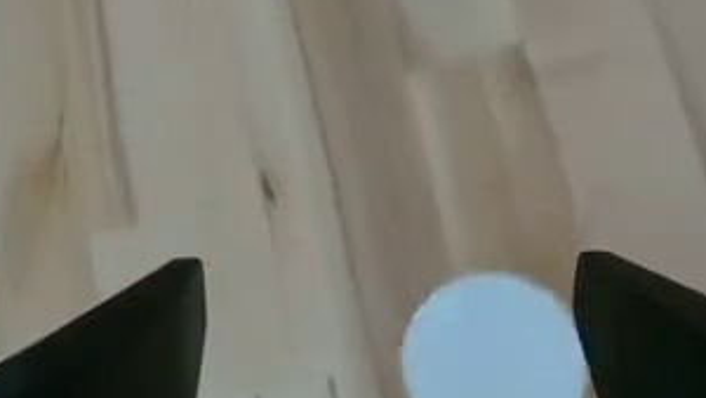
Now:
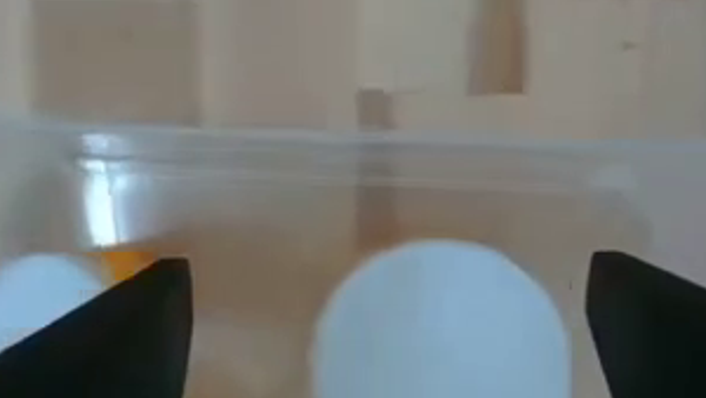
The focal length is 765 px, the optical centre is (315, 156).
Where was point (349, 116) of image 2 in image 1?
out of view
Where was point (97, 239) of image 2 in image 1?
out of view
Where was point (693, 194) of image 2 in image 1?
out of view
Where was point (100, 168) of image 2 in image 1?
out of view
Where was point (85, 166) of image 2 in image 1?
out of view
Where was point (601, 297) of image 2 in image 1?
on the gripper
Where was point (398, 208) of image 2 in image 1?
out of view
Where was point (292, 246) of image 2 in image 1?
out of view
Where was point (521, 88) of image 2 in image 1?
out of view
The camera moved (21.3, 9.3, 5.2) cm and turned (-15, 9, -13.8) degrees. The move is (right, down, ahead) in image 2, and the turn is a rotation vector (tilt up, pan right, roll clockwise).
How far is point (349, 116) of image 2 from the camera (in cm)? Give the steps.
In image 1: out of view, so can't triangulate
Estimated depth ≈ 20.3 cm
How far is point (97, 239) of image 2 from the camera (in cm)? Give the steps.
In image 1: out of view, so can't triangulate
Estimated depth ≈ 20.6 cm
